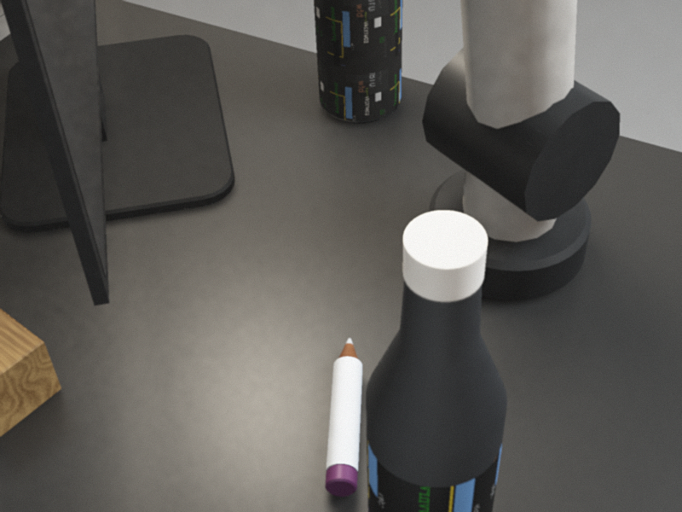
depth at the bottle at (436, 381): 386 mm
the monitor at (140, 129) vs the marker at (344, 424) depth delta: 211 mm
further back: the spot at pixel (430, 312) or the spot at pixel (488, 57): the spot at pixel (488, 57)
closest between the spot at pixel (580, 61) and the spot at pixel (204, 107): the spot at pixel (204, 107)
